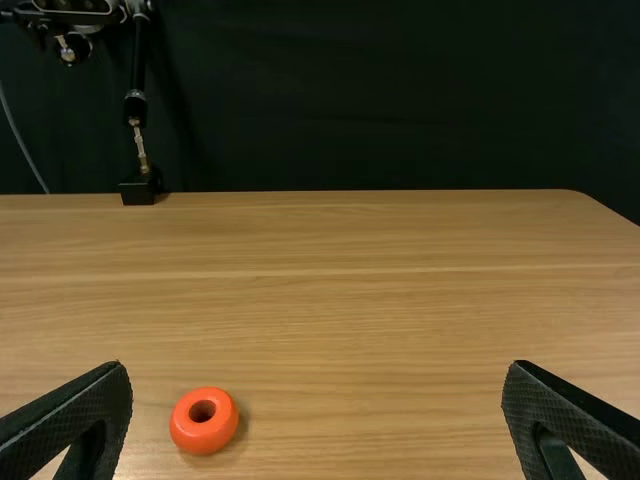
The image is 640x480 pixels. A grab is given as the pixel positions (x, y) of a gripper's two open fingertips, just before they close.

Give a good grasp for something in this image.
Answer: [[155, 445], [254, 410]]

